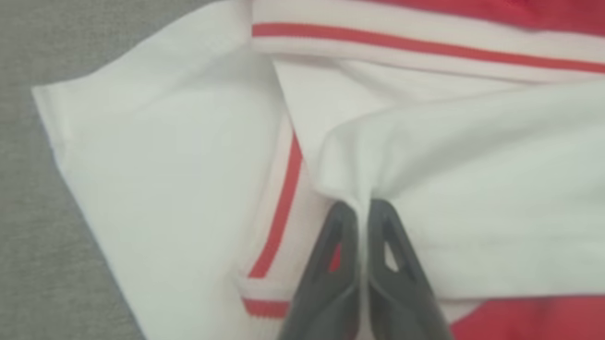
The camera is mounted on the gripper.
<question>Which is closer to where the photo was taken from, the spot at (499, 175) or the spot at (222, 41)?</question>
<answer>Pretty sure it's the spot at (499, 175).</answer>
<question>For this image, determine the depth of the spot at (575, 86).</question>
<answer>Looks like 110 millimeters.</answer>
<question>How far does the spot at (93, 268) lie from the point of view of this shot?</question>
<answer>Maybe 121 millimeters.</answer>
